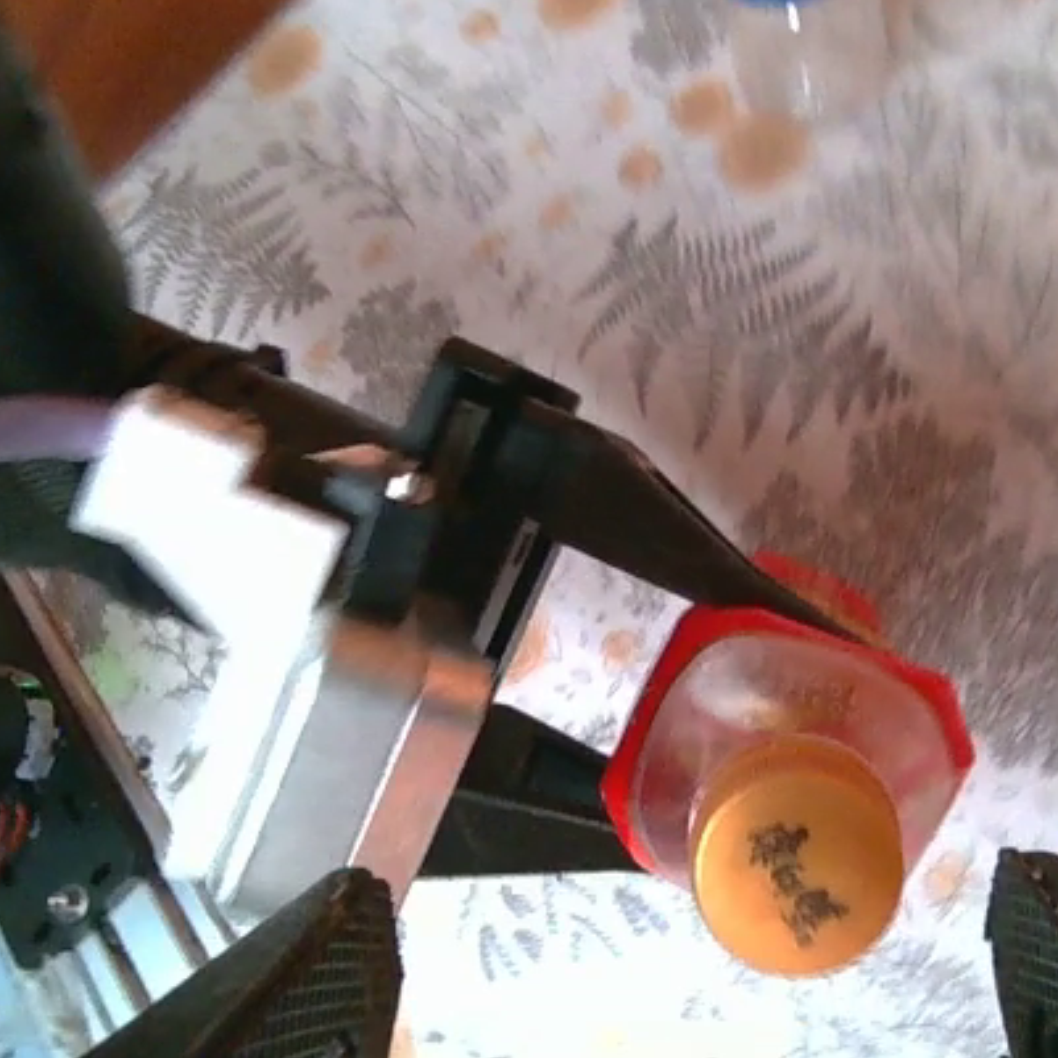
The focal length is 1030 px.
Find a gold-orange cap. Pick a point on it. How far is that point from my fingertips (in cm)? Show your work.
Where the fingertips would meet: pixel (695, 910), depth ≈ 9.6 cm
Gold-orange cap: pixel (795, 848), depth ≈ 13.7 cm
Forward = object depth − fingertip depth = 13.7 − 9.6 = 4.1 cm
Right of the fingertips ≈ 1.4 cm
Down from the fingertips ≈ 0.5 cm
Distance = √(forward² + right² + down²) = √(4.1² + 1.4² + 0.5²) = 4.4 cm
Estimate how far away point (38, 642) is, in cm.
48.0
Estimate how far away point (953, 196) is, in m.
0.413
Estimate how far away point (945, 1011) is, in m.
0.328
